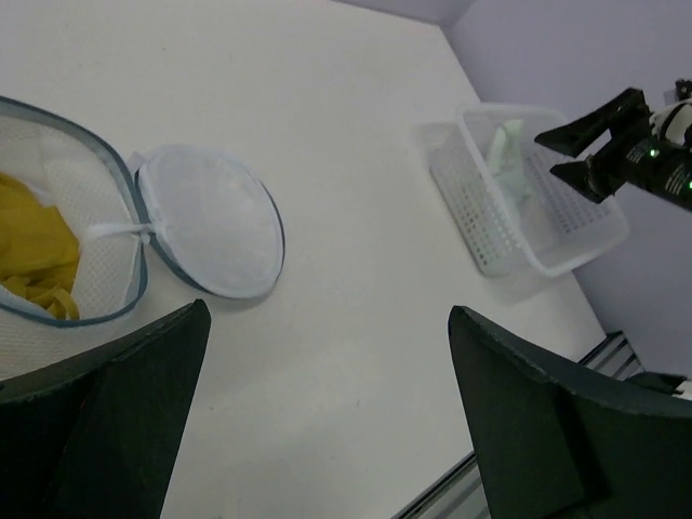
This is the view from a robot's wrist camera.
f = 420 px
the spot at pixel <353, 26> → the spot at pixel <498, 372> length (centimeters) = 73
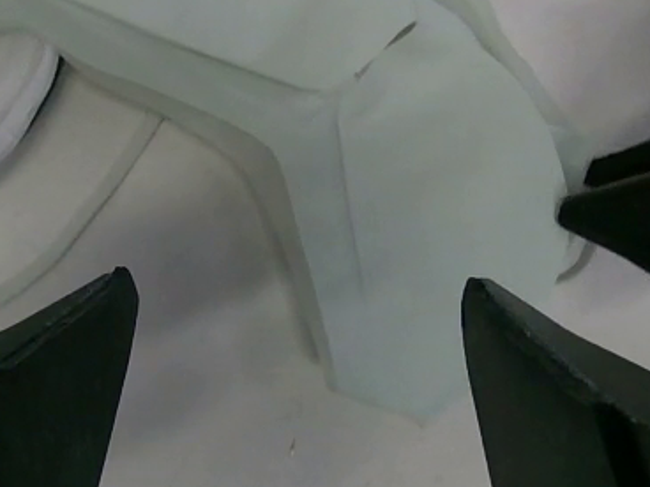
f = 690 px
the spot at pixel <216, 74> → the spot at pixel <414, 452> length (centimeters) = 18
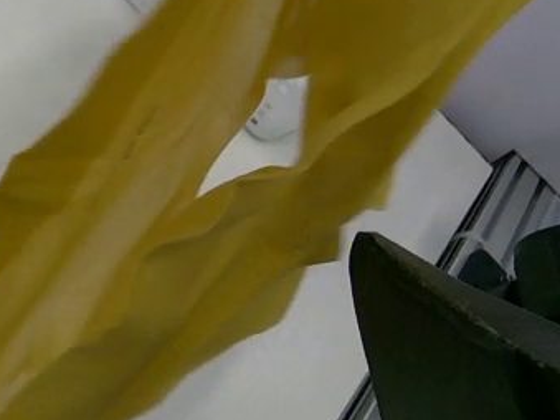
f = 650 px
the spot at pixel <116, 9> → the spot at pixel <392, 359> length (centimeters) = 48
